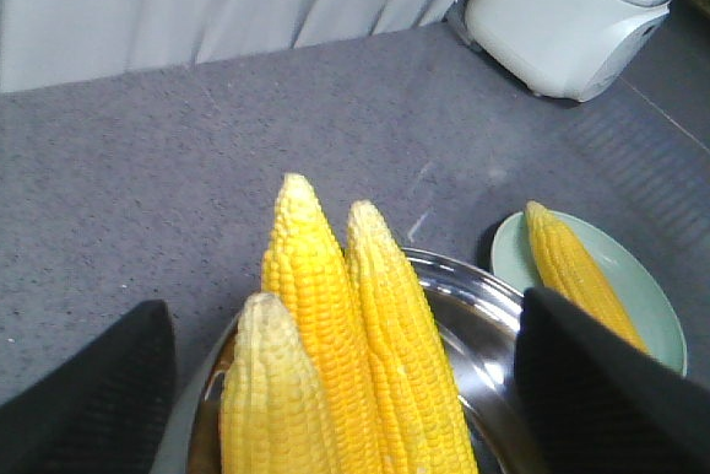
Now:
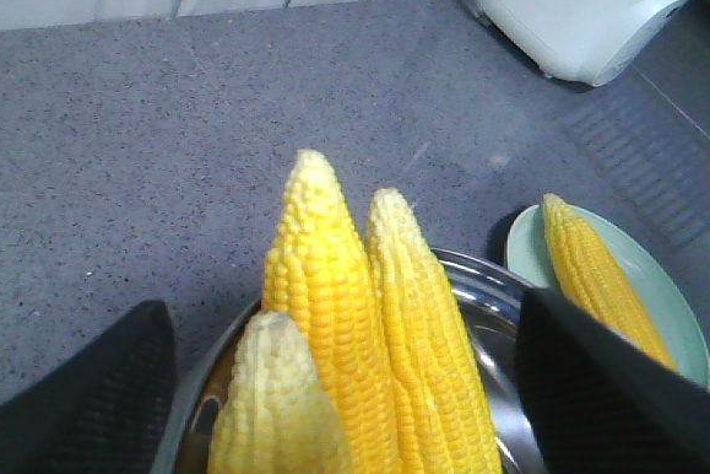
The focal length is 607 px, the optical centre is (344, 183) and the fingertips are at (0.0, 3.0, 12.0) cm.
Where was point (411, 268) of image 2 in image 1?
[382, 263]
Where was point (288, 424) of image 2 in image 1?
[276, 373]
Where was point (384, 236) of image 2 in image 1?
[360, 238]
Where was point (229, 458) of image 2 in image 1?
[234, 401]
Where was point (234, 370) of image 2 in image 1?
[237, 336]
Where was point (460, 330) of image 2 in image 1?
[424, 312]
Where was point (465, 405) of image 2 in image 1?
[430, 372]
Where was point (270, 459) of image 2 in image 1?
[263, 400]
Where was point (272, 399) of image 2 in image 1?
[264, 355]
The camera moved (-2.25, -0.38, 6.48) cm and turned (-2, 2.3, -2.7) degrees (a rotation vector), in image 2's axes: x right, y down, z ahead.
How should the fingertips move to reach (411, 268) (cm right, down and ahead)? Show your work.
In image 1: (382, 263)
Lens distortion: small
With the camera's turn undone = (382, 263) rotated by (2, -2.3, 2.7) degrees = (354, 243)
Shift in x = 354 - 411 = -57 px
Pixels from centre = 354 - 344 = 10 px
Depth = (focal length * move right - pixels from centre * move ahead) / shift = (607 * (-2.25) - 10 * 6.48) / (-57) = (-1365.75 - 64.8) / (-57) = -1430.55 / (-57) = 25.1 cm
Right of the camera = (x - centre x) * depth / focal length = (411 - 344) * 25.1 / 607 = 2.8 cm
Down from the camera = (y - centre y) * depth / focal length = (268 - 183) * 25.1 / 607 = 3.5 cm
Offset = (right, down, depth) - fingertips = (2.8, 3.5, 25.1) - (0.0, 3.0, 12.0) = (2.8, 0.5, 13.1) cm
Is that point where the fingertips would close? no
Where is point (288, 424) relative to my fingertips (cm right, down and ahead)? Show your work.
In image 1: (276, 373)
Lens distortion: small
With the camera's turn undone = (276, 373) rotated by (2, -2.3, 2.7) degrees = (244, 347)
Shift in y = 347 - 424 = -77 px
Pixels from centre = 347 - 183 = 164 px
Depth = (focal length * move down - pixels from centre * move ahead) / shift = (607 * (-0.38) - 164 * 6.48) / (-77) = (-230.66 - 1062.72) / (-77) = -1293.38 / (-77) = 16.8 cm
Right of the camera = (x - centre x) * depth / focal length = (288 - 344) * 16.8 / 607 = -1.5 cm
Down from the camera = (y - centre y) * depth / focal length = (424 - 183) * 16.8 / 607 = 6.7 cm
Offset = (right, down, depth) - fingertips = (-1.5, 6.7, 16.8) - (0.0, 3.0, 12.0) = (-1.5, 3.7, 4.8) cm
Is that point where the fingertips would close? no
